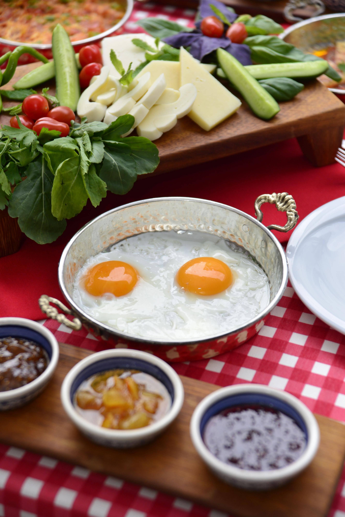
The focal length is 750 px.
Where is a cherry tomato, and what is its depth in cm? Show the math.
Location: (51, 125)
Opposite edges: (34, 123), (69, 128)
Apparent size = √((69 − 34)² + (128 − 123)²) = 35 px
Actual size ≈ 2.9 cm
Distance from the camera = focal length × actual size / apparent size = 750 × 2.9 / 35 = 62.1 cm
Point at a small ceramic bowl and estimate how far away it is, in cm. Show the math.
Location: (264, 399)
Opposite edges: (192, 416), (317, 449)
Apparent size = √((317 − 192)² + (449 − 416)²) = 129 px
Actual size ≈ 8.2 cm
Distance from the camera = focal length × actual size / apparent size = 750 × 8.2 / 129 = 47.7 cm
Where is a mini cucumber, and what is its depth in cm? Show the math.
Location: (65, 68)
Opposite edges: (59, 23), (71, 109)
Apparent size = √((71 − 59)² + (109 − 23)²) = 87 px
Actual size ≈ 8.5 cm
Distance from the camera = focal length × actual size / apparent size = 750 × 8.5 / 87 = 73.3 cm
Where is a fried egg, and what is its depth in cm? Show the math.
Location: (171, 286)
Opposite edges: (74, 286), (268, 287)
Apparent size = √((268 − 74)² + (287 − 286)²) = 194 px
Actual size ≈ 15.3 cm
Distance from the camera = focal length × actual size / apparent size = 750 × 15.3 / 194 = 59.1 cm
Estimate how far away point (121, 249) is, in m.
0.629
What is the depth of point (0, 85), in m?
0.729
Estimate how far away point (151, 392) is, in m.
0.497
